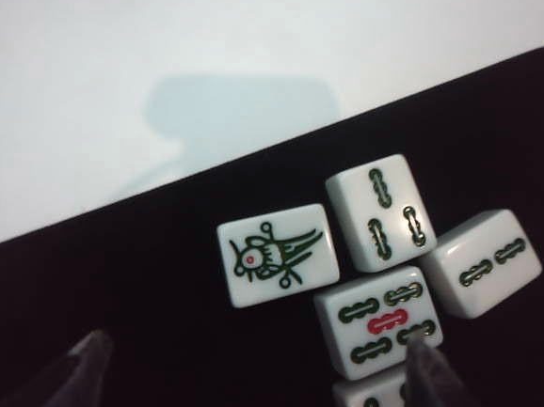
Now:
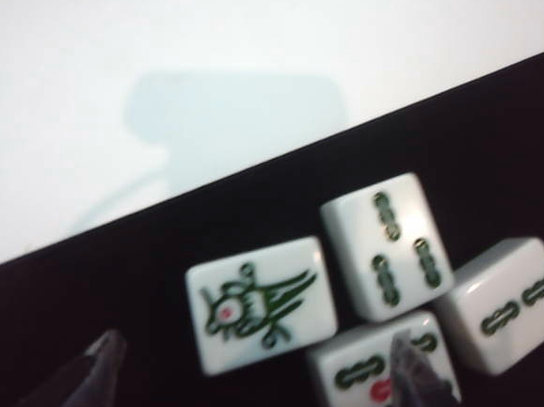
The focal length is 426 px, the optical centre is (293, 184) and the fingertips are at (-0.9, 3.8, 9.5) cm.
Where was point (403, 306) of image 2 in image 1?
[394, 260]
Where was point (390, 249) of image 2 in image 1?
[383, 214]
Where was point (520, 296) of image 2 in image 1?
[493, 255]
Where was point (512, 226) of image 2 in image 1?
[488, 200]
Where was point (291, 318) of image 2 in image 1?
[302, 265]
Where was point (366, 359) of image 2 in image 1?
[363, 301]
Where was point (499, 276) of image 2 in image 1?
[475, 239]
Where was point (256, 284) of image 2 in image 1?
[273, 238]
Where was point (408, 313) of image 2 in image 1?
[398, 266]
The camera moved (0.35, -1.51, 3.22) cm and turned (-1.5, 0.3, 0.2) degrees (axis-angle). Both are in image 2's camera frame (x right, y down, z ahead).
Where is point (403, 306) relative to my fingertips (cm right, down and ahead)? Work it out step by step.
Same point in image 1: (394, 260)
Lens distortion: small
Corrected for the turn = (394, 260) rotated by (1.5, -0.3, -0.2) degrees = (391, 248)
Disparity in y = 248 - 306 = -58 px
Pixels from centre = 248 - 184 = 64 px
Depth = (focal length * move down - pixels from centre * move ahead) / disparity = (426 * (-1.51) - 64 * 3.22) / (-58) = (-643.26 - 206.08) / (-58) = -849.34 / (-58) = 14.6 cm
Right of the camera = (x - centre x) * depth / focal length = (403 - 293) * 14.6 / 426 = 3.8 cm
Down from the camera = (y - centre y) * depth / focal length = (306 - 184) * 14.6 / 426 = 4.2 cm
From the fingertips = (right, down, depth) - fingertips = (3.8, 4.2, 14.6) - (-0.9, 3.8, 9.5) = (4.7, 0.4, 5.1) cm
Would closing now pinch that exact spot? no
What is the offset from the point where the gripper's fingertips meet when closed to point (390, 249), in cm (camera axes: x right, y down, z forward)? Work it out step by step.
Same point in image 1: (383, 214)
Lens distortion: small
Corrected for the turn = (383, 214) rotated by (1.5, -0.3, -0.2) degrees = (381, 202)
Disparity in y = 202 - 249 = -47 px
Pixels from centre = 202 - 184 = 18 px
Depth = (focal length * move down - pixels from centre * move ahead) / disparity = (426 * (-1.51) - 18 * 3.22) / (-47) = (-643.26 - 57.96) / (-47) = -701.22 / (-47) = 14.9 cm
Right of the camera = (x - centre x) * depth / focal length = (390 - 293) * 14.9 / 426 = 3.4 cm
Down from the camera = (y - centre y) * depth / focal length = (249 - 184) * 14.9 / 426 = 2.3 cm
From the fingertips = (right, down, depth) - fingertips = (3.4, 2.3, 14.9) - (-0.9, 3.8, 9.5) = (4.3, -1.5, 5.4) cm
Would closing now pinch that exact spot? no
